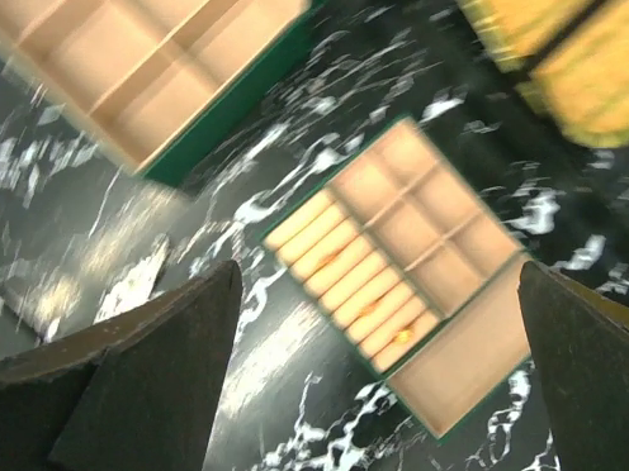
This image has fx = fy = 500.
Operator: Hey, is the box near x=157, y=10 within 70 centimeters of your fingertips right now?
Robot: Yes
